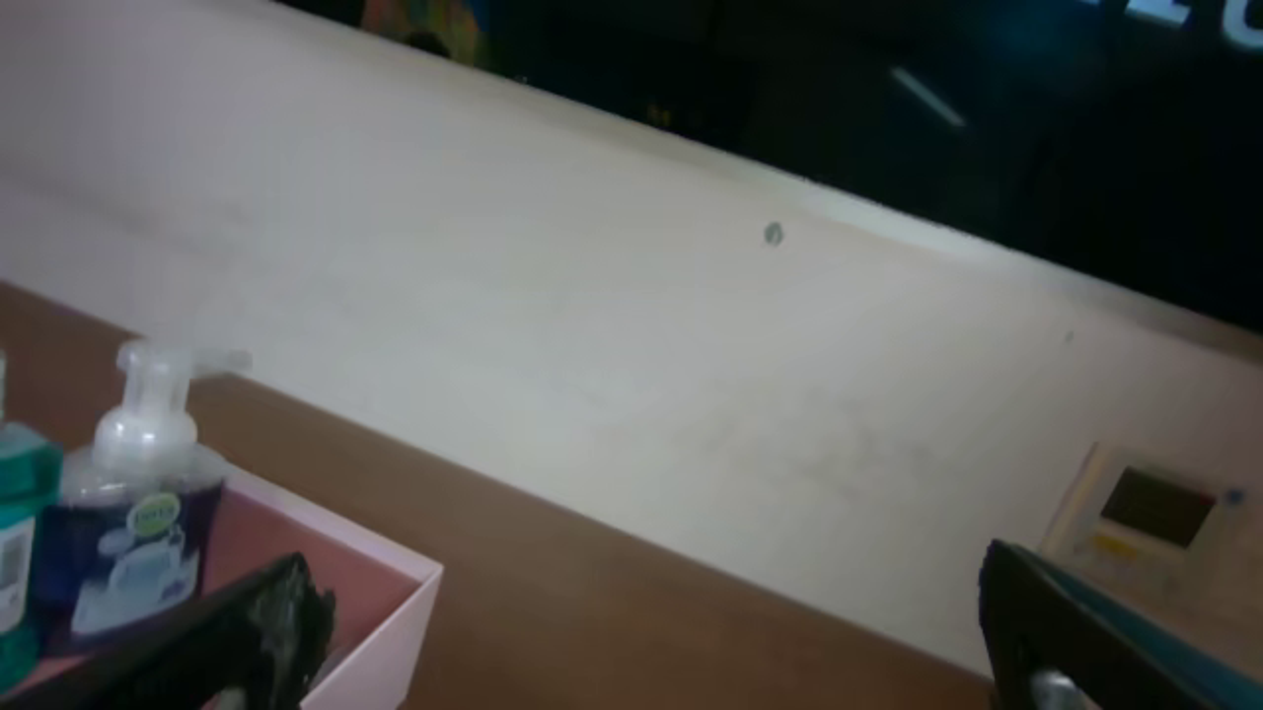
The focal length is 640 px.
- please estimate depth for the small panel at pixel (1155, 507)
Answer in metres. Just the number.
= 0.581
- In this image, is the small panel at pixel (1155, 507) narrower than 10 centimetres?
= yes
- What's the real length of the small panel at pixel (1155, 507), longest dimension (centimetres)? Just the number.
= 8.2
